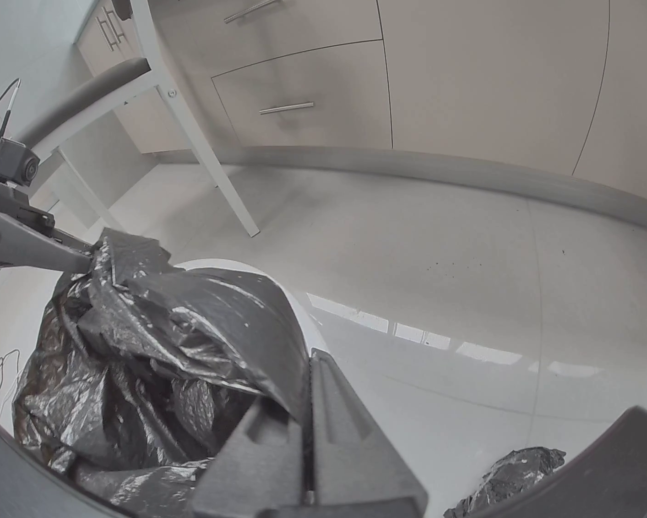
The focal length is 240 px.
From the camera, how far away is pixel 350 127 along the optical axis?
0.464 meters

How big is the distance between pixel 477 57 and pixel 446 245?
0.335 meters

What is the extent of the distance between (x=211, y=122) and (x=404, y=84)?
1.877ft

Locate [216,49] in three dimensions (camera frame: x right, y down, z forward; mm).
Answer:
(-248, -491, 392)

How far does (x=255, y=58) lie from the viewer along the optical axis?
0.393 m

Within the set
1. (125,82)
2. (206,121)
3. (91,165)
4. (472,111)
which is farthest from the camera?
(91,165)

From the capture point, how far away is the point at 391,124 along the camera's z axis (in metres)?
0.424

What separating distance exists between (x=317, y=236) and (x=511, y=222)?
1.390 ft

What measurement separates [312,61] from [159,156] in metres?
1.091

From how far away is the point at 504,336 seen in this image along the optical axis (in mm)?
318

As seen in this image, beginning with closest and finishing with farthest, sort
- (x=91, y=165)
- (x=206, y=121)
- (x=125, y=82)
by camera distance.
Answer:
(x=125, y=82), (x=206, y=121), (x=91, y=165)

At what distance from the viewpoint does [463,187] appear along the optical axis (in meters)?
0.517

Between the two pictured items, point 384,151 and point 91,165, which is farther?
point 91,165

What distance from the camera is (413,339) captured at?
13.90 inches

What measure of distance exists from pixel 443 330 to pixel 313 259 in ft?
0.888

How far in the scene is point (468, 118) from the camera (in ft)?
1.133

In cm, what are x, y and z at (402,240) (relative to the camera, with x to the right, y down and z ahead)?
(15.9, -3.5, 46.6)

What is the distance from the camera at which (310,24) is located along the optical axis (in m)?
0.303

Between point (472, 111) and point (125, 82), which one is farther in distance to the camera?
point (472, 111)

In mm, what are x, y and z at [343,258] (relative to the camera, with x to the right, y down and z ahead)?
(39, -1, 470)

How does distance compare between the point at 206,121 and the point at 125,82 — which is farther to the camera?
the point at 206,121

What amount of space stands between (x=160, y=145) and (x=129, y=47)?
0.442 m

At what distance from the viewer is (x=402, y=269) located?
0.428 meters
